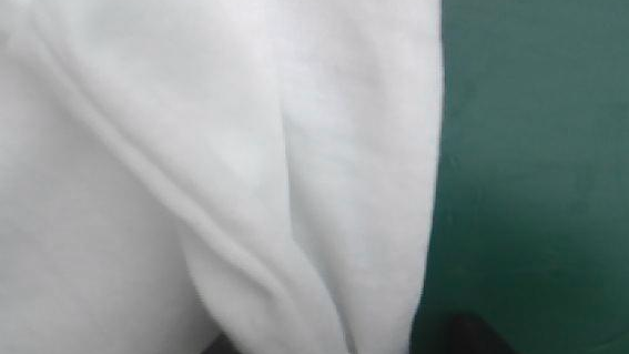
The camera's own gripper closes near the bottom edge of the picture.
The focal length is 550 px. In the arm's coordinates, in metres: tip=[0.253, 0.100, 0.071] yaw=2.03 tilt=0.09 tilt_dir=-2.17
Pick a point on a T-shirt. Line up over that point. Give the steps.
T-shirt: at (223, 135)
Spot straight below the gripper: (359, 352)
Gap right in the picture ≈ -0.025 m
Gap up in the picture ≈ 0.050 m
Picture right, in the arm's axes = (cos(yaw), sin(yaw)) = (cos(2.03), sin(2.03)) = (-0.443, 0.896)
Picture up, in the arm's axes = (-sin(yaw), cos(yaw)) = (-0.896, -0.443)
Move = gap right × picture right + gap up × picture up = -0.025 × (-0.443, 0.896) + 0.050 × (-0.896, -0.443) = (-0.034, -0.045) m
New position = tip + move = (0.253, 0.100) + (-0.034, -0.045) = (0.219, 0.055) m
Distance to move = √((-0.034)² + (-0.045)²) = 0.056 m
Lined up before the move (within 0.02 m)? 0.056 ≥ 0.02, so no
